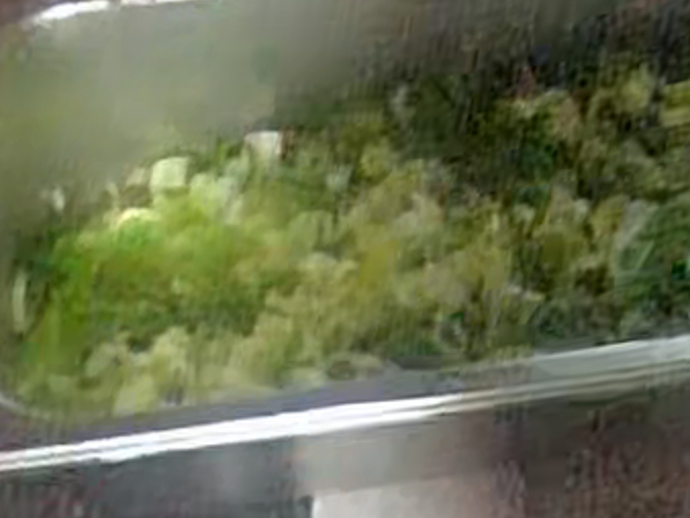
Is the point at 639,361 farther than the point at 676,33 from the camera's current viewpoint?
No

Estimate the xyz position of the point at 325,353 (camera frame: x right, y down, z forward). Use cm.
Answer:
(-0.6, 2.9, 45.7)

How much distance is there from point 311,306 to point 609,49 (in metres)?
0.132

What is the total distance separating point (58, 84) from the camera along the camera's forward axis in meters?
0.508

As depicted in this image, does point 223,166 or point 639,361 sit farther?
point 223,166

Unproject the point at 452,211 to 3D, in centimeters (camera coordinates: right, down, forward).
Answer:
(3.5, -1.5, 48.8)

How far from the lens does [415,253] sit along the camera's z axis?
1.551ft

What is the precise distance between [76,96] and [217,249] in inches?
3.08

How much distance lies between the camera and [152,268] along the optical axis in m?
0.483

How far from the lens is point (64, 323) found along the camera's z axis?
0.474 meters

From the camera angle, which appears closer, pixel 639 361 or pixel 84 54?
pixel 639 361

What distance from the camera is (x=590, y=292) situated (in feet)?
1.496

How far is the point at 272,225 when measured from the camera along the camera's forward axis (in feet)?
1.612

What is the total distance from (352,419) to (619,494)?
11.9 cm

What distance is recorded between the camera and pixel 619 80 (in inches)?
19.61

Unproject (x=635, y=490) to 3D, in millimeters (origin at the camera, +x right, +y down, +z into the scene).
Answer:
(90, 72, 464)

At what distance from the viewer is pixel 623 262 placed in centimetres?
45.9

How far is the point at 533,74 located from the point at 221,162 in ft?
0.351

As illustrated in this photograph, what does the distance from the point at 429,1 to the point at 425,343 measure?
0.391 feet

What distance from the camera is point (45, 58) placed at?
496 mm

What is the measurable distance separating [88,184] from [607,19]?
0.186 metres
